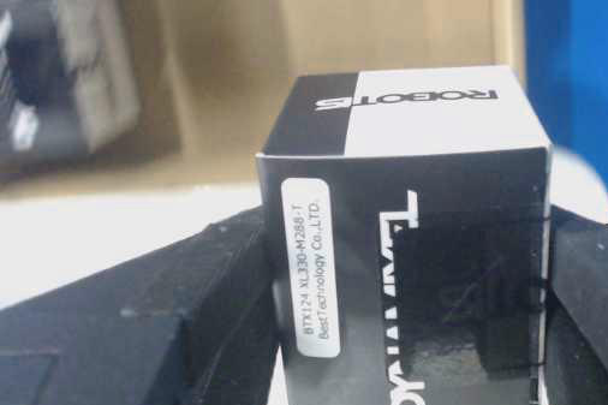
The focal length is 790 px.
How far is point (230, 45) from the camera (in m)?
0.339
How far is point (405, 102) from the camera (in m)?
0.156
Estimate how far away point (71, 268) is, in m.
0.371
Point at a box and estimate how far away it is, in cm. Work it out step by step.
Location: (404, 177)
Edges: (274, 262), (545, 250)
Span in pixels = sqrt((545 - 274)**2 + (262 - 250)**2) = 271 px
Physical span ~ 4.6 cm
Depth = focal length * physical span / span in pixels = 790 * 4.6 / 271 = 13.4 cm
